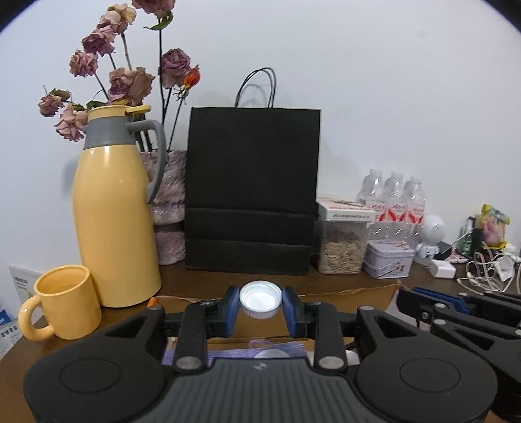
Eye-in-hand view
Q1. Taking the white bottle cap located at (260, 299) as the reference, is the black paper bag located at (250, 192) farther or closer from the camera's point of view?
A1. farther

Q2. Taking the yellow mug as the fixed target, in which direction, right or left, must the white bottle cap located at (260, 299) travel within the frame?
A2. left

Q3. The seed jar stays where it is. Does the black paper bag located at (250, 192) need to be moved left or right to reach it?
A3. right

Q4. To reach where the white bottle cap located at (260, 299) sits, must the tin located at (387, 260) move closer to the camera or farther from the camera?
A4. closer

